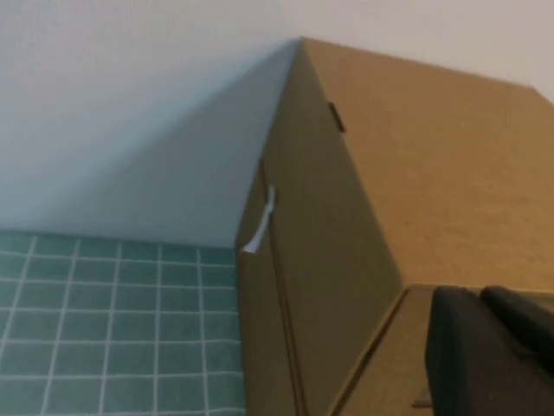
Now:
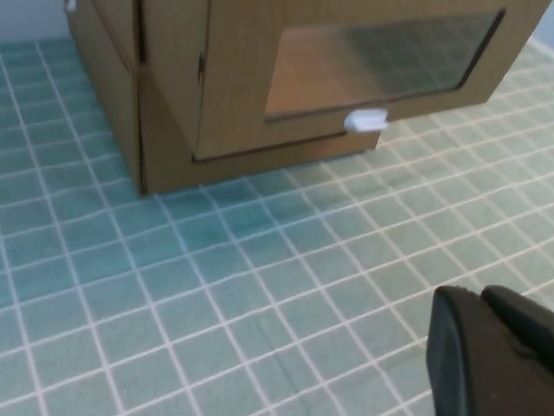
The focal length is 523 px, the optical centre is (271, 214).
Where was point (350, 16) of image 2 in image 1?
out of view
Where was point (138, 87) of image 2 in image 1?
out of view
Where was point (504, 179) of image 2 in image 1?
out of view
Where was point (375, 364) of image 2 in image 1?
out of view
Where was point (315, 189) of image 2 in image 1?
out of view
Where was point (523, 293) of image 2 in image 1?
out of view
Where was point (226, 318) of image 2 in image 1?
out of view
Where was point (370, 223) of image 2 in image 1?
out of view
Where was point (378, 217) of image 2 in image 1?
out of view
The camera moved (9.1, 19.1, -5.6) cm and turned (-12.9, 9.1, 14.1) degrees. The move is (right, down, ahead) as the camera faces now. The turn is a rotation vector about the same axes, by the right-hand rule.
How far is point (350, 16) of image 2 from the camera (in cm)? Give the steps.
Match in image 1: out of view, so can't triangulate
Depth by eye ≈ 32.6 cm
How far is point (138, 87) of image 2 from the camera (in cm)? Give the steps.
Match in image 1: out of view, so can't triangulate
Depth by eye ≈ 41.7 cm
